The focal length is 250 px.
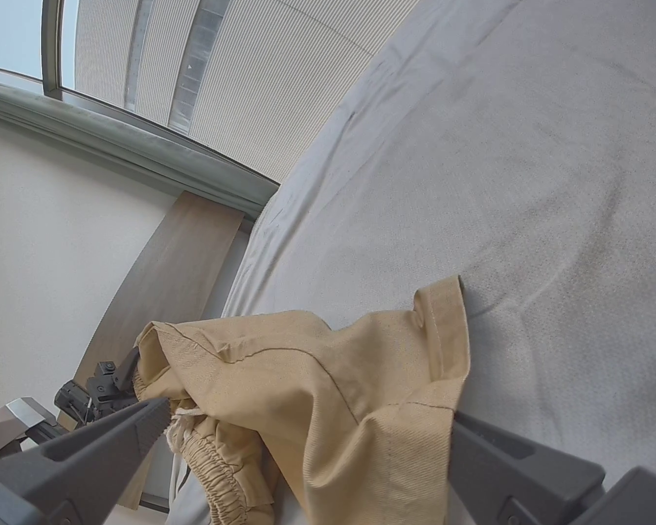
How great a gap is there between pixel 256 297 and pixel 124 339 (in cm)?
66.4

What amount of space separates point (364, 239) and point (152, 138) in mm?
1311

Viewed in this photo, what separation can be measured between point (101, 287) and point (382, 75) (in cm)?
132.2

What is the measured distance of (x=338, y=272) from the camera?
329 millimetres

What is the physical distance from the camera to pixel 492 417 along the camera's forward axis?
0.108 metres

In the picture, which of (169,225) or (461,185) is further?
(169,225)

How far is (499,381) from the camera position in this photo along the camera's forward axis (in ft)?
0.379

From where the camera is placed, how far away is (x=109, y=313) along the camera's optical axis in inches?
31.38

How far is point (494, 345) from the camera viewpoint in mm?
128

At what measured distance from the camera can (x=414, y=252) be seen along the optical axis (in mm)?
222

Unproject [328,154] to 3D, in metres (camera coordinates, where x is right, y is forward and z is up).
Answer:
(0.007, 0.595, 0.262)

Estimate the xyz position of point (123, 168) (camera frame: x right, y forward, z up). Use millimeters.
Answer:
(-1163, 1135, 569)

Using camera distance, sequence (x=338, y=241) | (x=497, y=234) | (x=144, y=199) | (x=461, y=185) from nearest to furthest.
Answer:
(x=497, y=234)
(x=461, y=185)
(x=338, y=241)
(x=144, y=199)

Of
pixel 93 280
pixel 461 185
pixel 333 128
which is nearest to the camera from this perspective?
pixel 461 185

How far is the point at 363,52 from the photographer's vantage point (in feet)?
2.832

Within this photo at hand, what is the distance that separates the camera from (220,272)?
1226 millimetres

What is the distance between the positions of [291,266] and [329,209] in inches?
5.44

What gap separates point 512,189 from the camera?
15.5 centimetres

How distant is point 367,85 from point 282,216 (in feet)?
1.555

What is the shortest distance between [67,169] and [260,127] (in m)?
1.200

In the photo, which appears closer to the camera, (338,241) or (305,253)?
(338,241)

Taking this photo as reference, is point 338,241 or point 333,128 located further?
point 333,128

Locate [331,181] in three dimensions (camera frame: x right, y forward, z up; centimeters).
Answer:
(0.9, 51.2, 16.6)
